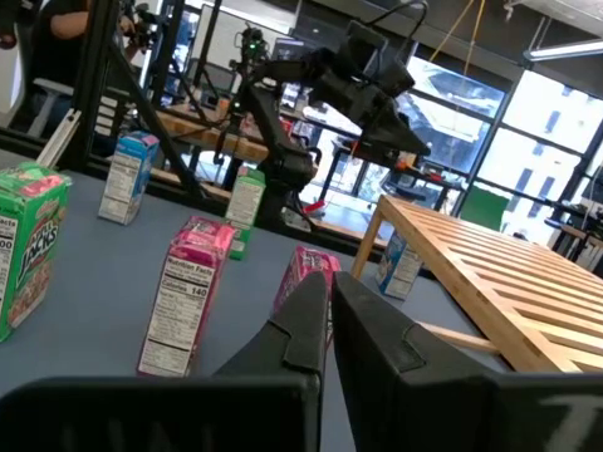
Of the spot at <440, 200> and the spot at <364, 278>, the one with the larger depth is the spot at <440, 200>.
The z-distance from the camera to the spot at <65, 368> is 30.4 centimeters.
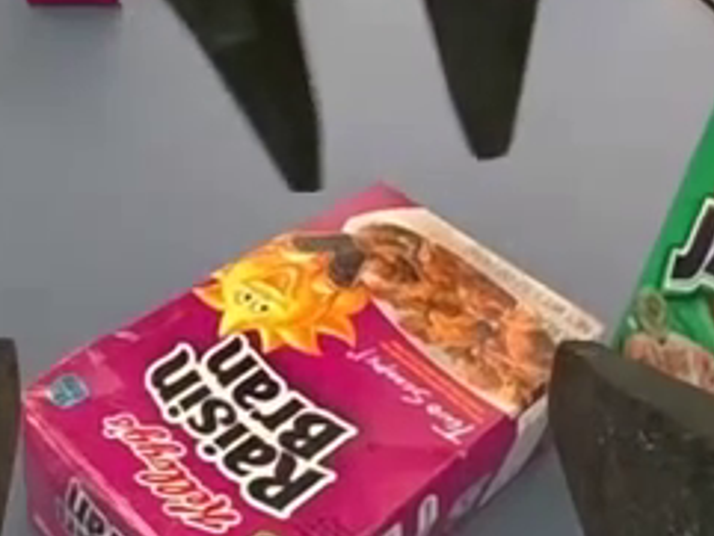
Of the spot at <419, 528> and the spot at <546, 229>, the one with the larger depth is the spot at <546, 229>.
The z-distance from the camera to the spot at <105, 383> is 20.5 centimeters.
